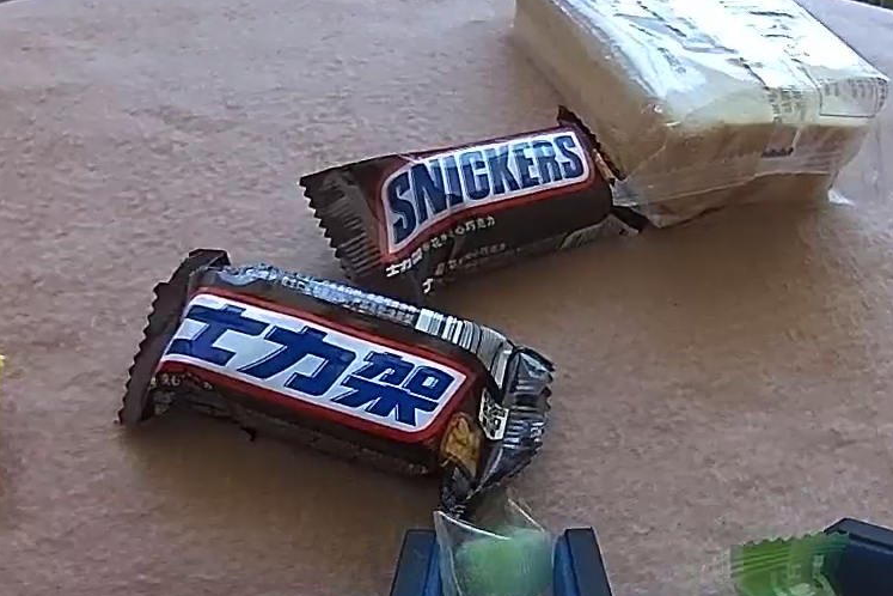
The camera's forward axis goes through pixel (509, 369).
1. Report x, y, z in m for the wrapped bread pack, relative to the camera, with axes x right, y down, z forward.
(0.047, -0.070, 0.167)
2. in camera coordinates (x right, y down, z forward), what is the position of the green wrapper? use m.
(0.056, 0.045, 0.131)
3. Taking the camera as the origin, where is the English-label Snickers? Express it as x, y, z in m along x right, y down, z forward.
(-0.005, -0.034, 0.155)
